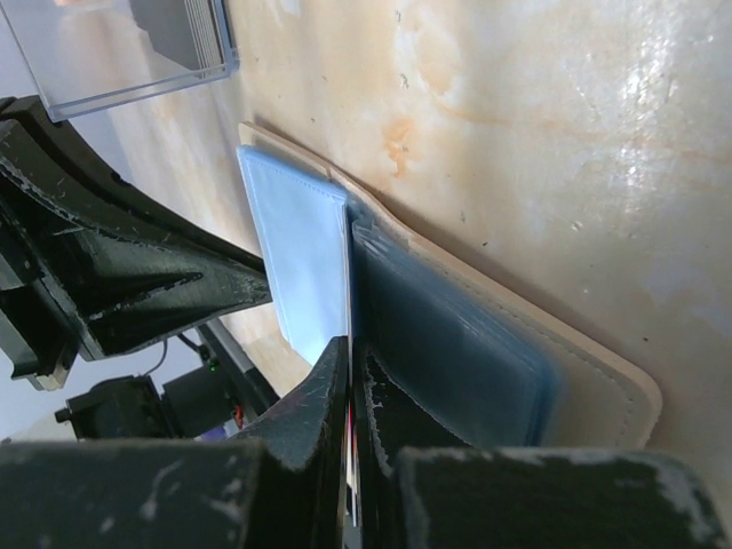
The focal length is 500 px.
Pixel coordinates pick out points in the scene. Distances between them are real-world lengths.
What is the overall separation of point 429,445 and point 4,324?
0.179 m

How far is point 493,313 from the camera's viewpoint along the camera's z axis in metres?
0.104

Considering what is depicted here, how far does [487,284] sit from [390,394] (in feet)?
0.099

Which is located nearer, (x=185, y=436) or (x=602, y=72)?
(x=602, y=72)

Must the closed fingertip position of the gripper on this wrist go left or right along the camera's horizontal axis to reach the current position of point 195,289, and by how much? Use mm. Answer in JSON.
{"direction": "left", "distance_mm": 71}

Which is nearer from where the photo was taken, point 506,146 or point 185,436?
point 506,146

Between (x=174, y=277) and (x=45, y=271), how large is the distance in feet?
0.154

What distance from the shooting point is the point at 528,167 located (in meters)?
0.084

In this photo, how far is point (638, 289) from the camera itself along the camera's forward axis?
0.243 feet

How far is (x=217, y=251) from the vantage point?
216mm

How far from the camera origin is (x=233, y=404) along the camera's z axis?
0.481 m

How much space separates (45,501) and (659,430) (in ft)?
0.282

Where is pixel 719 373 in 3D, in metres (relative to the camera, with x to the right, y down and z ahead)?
(0.050, 0.014, 0.068)

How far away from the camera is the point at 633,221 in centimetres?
7.1

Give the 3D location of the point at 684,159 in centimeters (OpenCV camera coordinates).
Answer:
(4.0, -1.4, 6.2)

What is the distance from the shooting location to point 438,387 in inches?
5.21

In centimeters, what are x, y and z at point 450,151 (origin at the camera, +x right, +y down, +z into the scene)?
(1.7, -2.5, 9.9)

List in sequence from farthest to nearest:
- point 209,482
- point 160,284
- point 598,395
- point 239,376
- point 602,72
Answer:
point 239,376 → point 160,284 → point 598,395 → point 602,72 → point 209,482

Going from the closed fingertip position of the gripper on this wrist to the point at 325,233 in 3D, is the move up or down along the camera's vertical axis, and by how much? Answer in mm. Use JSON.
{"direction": "up", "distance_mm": 35}

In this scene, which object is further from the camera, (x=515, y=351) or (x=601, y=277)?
(x=515, y=351)

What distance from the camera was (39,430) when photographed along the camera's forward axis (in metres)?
0.410

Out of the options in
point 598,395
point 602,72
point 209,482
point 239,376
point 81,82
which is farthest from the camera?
point 239,376

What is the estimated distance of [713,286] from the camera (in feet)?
0.212

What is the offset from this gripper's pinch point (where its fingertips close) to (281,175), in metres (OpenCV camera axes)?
(-0.025, -0.055, 0.021)

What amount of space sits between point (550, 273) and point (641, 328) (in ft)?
0.058

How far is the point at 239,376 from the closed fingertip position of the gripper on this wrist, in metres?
0.343

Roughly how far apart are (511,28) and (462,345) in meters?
0.068
